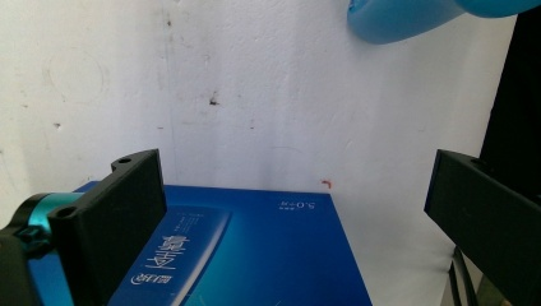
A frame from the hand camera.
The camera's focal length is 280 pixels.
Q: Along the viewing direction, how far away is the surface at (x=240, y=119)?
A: Approx. 10.3 inches.
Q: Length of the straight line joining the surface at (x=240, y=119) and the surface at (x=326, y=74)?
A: Approx. 3.5 inches.
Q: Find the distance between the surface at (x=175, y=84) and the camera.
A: Approx. 10.0 inches.
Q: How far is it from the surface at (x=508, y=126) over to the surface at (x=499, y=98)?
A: Approx. 1.2 inches.
